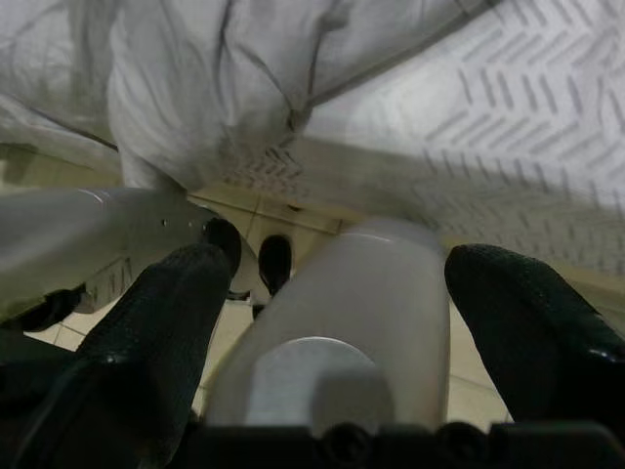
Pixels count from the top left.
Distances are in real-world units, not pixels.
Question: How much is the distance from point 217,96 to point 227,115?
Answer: 1.8 centimetres

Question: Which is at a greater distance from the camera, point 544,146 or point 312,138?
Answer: point 312,138

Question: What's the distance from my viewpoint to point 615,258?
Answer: 38.9 centimetres

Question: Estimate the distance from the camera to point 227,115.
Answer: 34.7 centimetres

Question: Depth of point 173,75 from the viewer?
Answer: 35.4 centimetres

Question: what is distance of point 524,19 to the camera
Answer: 32.4 centimetres

